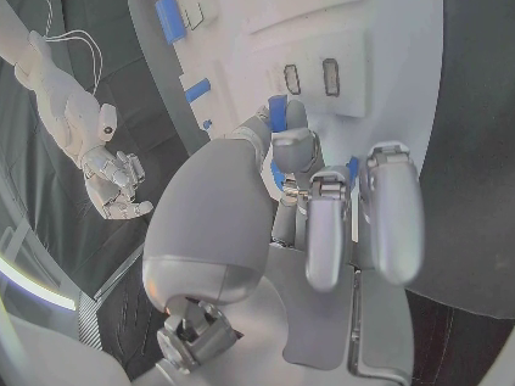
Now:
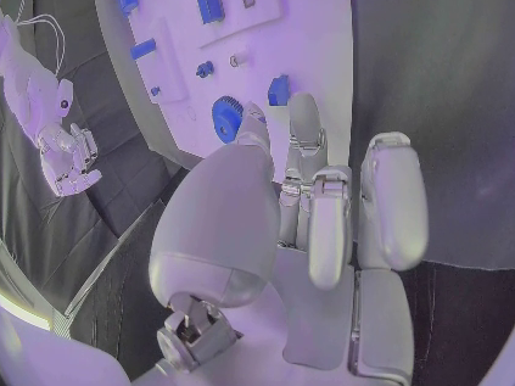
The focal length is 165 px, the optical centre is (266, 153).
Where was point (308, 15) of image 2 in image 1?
[390, 119]
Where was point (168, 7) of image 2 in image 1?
[226, 54]
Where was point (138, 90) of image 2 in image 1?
[182, 109]
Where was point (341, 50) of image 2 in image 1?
[413, 155]
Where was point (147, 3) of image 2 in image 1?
[197, 38]
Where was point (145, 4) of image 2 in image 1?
[194, 38]
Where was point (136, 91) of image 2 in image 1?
[180, 110]
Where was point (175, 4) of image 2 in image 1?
[236, 54]
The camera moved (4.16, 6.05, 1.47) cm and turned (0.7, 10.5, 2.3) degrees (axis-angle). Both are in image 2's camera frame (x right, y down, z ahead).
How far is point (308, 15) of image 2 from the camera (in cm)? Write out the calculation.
In image 1: (390, 119)
Lens distortion: too large to triangulate
Depth by eye ≈ 10.6 cm
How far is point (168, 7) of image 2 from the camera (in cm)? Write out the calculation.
In image 1: (226, 54)
Lens distortion: too large to triangulate
Depth by eye ≈ 16.6 cm
